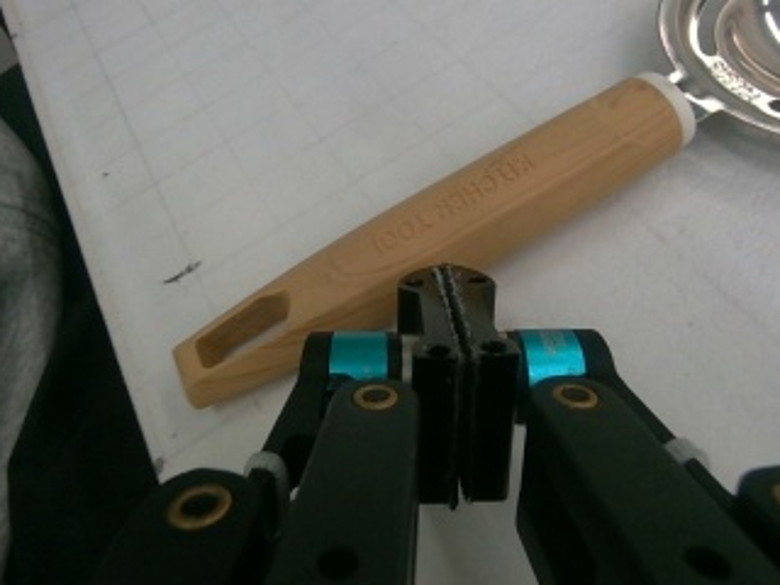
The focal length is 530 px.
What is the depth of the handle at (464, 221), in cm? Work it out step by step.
True size ~ 12.7 cm
Endpoints: (184, 380), (682, 99)
Size in pixels = sqrt((682 - 184)**2 + (380 - 99)**2) = 572 px
Distance from the camera = focal length * true size / size in pixels = 530 * 12.7 / 572 = 11.8 cm
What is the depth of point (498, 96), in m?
0.147
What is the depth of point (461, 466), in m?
0.080
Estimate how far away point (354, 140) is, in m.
0.150
